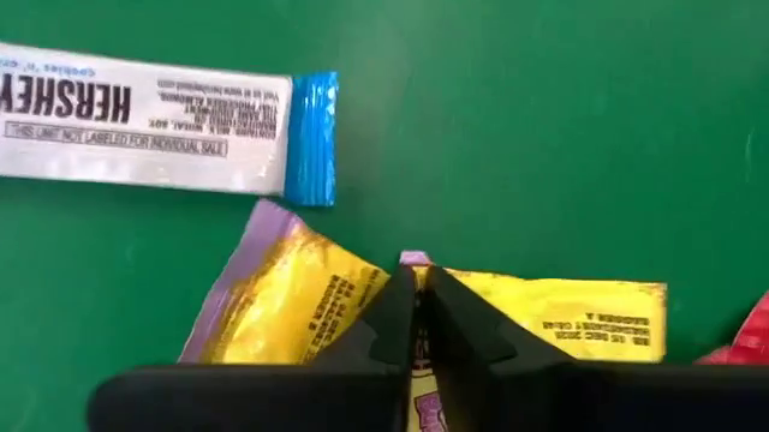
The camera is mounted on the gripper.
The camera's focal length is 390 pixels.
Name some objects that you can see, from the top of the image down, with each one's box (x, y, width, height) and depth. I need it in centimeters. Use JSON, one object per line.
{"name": "white Hershey candy bar", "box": [0, 43, 292, 151], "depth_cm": 8.5}
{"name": "yellow candy wrapper", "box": [180, 200, 208, 164], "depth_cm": 9.1}
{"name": "yellow candy wrapper", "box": [401, 251, 265, 181], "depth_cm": 10.1}

